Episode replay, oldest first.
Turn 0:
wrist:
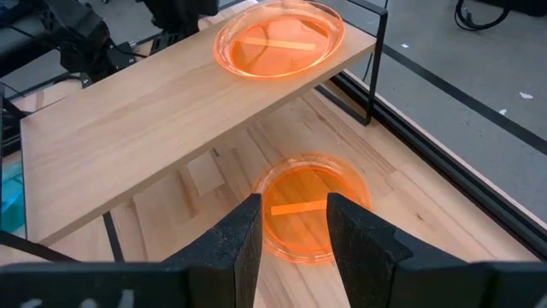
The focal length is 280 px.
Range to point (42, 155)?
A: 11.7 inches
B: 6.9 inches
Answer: A
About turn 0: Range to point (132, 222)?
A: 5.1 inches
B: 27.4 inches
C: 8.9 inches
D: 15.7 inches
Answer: D
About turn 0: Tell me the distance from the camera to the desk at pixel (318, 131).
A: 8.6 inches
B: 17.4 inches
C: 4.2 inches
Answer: B
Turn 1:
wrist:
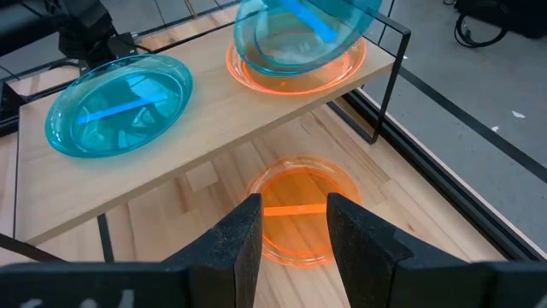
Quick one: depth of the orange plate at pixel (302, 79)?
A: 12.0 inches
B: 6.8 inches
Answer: A
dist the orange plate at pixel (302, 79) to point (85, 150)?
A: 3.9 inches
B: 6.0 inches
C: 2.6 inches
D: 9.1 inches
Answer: D
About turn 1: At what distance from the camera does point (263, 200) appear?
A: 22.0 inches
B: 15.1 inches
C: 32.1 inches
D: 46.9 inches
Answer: B
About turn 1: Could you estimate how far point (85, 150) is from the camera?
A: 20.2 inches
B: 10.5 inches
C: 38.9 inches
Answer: B
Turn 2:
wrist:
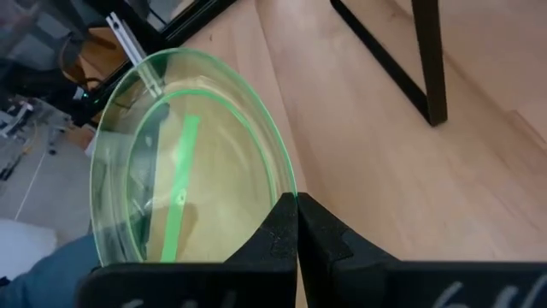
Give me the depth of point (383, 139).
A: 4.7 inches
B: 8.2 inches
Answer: B
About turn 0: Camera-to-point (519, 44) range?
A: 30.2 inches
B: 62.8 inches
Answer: B
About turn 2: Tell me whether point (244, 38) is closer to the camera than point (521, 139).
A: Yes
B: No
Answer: B
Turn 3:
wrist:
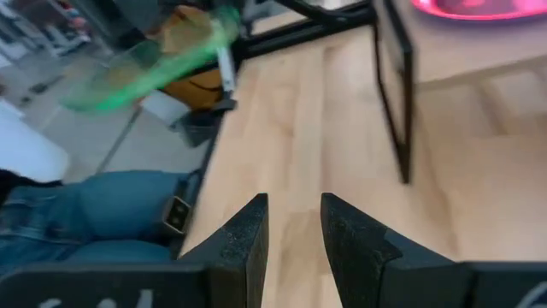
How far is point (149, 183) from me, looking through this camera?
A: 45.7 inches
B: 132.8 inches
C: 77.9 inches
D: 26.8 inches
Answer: D
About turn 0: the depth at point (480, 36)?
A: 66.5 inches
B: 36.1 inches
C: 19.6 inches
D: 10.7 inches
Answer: A
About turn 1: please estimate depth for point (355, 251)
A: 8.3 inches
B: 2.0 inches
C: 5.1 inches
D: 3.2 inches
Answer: D
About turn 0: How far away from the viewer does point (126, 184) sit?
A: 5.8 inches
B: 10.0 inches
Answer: B
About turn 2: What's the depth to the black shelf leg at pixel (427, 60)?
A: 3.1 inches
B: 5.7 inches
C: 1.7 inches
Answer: B
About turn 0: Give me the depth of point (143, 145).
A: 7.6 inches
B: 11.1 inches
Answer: B
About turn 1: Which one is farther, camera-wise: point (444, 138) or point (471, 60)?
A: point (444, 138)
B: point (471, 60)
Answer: B
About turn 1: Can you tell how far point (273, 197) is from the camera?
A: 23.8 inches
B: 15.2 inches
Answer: B
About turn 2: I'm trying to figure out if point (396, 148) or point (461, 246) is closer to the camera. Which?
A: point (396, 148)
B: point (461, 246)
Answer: B
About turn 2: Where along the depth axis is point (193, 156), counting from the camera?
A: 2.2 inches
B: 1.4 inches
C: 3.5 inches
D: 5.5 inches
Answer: D
